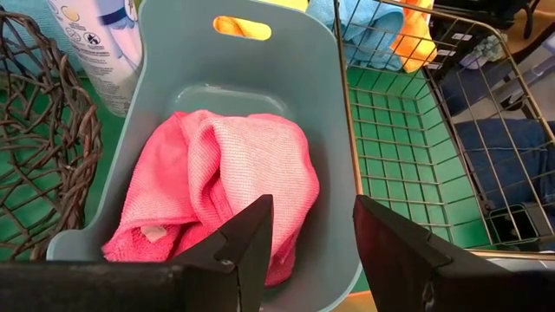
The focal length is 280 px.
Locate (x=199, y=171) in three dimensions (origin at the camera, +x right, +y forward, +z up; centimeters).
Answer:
(-5.8, 20.4, -0.9)

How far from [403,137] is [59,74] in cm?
40.6

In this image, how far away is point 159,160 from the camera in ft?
0.829

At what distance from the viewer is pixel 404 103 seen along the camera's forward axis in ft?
1.439

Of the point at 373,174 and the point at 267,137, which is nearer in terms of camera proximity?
the point at 267,137

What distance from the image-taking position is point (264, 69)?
34.3 centimetres

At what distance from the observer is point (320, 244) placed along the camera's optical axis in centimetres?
23.1

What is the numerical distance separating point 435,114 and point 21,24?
505mm

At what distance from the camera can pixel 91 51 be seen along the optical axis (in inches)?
9.30

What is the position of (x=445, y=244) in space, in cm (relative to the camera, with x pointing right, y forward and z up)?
(3.9, 6.6, -2.0)

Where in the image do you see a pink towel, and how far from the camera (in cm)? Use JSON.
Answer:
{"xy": [225, 191], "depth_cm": 19.8}

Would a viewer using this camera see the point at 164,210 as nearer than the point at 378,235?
No

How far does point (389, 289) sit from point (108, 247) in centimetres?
16.7

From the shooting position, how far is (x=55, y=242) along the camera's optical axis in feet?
0.509

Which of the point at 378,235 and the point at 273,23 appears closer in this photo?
the point at 378,235

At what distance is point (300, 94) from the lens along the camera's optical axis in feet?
1.118

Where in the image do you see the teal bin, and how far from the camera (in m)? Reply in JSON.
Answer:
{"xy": [325, 113], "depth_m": 0.279}

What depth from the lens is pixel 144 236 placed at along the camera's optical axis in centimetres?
19.1

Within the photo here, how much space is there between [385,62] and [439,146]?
14.8 cm
